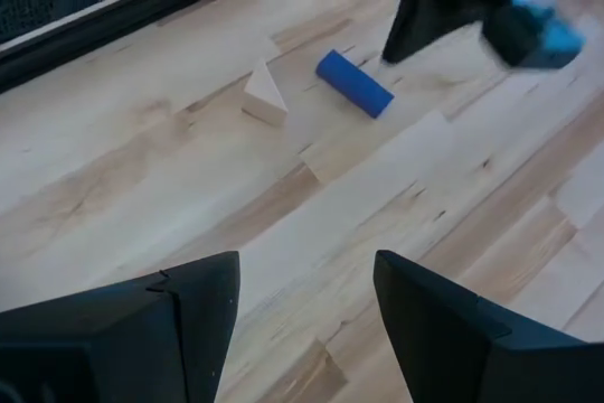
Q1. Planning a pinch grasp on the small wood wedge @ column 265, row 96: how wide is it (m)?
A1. Just about 0.034 metres.

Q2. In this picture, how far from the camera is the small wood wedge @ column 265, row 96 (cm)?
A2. Around 30.7 centimetres.

